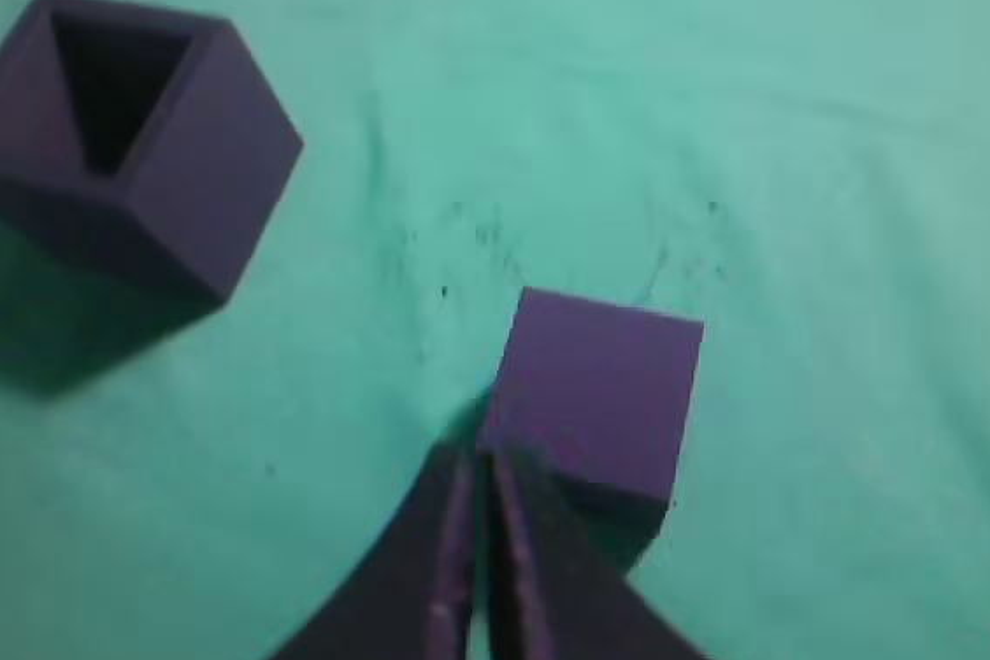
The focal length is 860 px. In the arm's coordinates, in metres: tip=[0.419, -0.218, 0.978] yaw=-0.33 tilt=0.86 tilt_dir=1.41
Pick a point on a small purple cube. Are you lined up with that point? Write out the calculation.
Small purple cube: pixel (595, 390)
Going straight down, the gripper lands at: (565, 546)
Offset right in the picture: about 0.015 m
Offset up in the picture: about 0.037 m
Picture right, in the arm's axes = (cos(yaw), sin(yaw)) = (cos(-0.33), sin(-0.33)) = (0.946, -0.324)
Picture up, in the arm's axes = (-sin(yaw), cos(yaw)) = (0.324, 0.946)
Move = offset right * picture right + offset up * picture up = 0.015 * (0.946, -0.324) + 0.037 * (0.324, 0.946) = (0.026, 0.030) m
Goal = tip + move = (0.419, -0.218) + (0.026, 0.030) = (0.445, -0.188) m
Length of the move = sqrt(0.026^2 + 0.030^2) = 0.040 m
Lined up (within 0.02 m)? 0.040 >= 0.02, so no
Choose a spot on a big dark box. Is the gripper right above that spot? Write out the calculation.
Big dark box: pixel (116, 137)
Going straight down, the gripper lands at: (565, 546)
Offset right in the picture: about -0.168 m
Offset up in the picture: about 0.160 m
Picture right, in the arm's axes = (cos(yaw), sin(yaw)) = (cos(-0.33), sin(-0.33)) = (0.946, -0.324)
Picture up, in the arm's axes = (-sin(yaw), cos(yaw)) = (0.324, 0.946)
Move = offset right * picture right + offset up * picture up = -0.168 * (0.946, -0.324) + 0.160 * (0.324, 0.946) = (-0.107, 0.206) m
Goal = tip + move = (0.419, -0.218) + (-0.107, 0.206) = (0.312, -0.012) m
Length of the move = sqrt((-0.107)^2 + 0.206^2) = 0.232 m
Lined up (within 0.02 m)? 0.232 >= 0.02, so no
